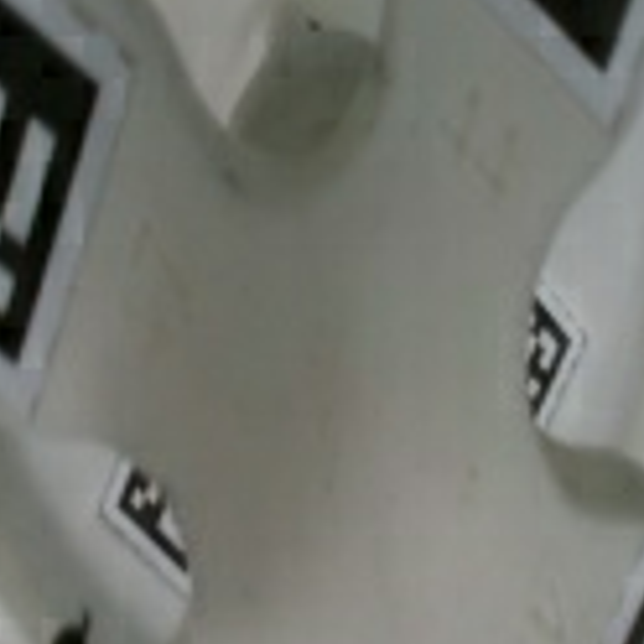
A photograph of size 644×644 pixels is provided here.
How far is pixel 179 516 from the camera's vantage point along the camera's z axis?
0.09m

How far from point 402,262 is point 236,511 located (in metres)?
0.02

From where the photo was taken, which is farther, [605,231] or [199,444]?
[605,231]

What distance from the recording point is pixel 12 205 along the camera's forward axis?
85 millimetres

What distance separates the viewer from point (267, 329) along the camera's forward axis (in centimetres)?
8.8

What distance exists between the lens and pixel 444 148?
0.09 metres

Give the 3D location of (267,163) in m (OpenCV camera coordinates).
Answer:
(-0.006, -0.009, 0.086)

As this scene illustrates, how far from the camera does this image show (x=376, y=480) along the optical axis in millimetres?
92

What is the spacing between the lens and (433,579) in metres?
0.10

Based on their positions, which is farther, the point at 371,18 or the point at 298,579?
the point at 371,18

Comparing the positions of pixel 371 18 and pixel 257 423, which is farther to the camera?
pixel 371 18

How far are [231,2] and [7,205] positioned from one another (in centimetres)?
10.9

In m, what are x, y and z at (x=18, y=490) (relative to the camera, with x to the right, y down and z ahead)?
(-0.072, 0.022, 0.202)

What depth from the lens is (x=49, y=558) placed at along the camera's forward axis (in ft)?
0.67

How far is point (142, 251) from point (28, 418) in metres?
0.02

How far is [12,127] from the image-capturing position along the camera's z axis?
3.28 inches

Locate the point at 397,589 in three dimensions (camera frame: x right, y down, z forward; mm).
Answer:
(9, 17, 95)

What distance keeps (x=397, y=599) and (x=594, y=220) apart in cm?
12.8

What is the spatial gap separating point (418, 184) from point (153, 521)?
0.14 m

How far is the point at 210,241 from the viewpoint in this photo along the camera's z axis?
0.09 metres
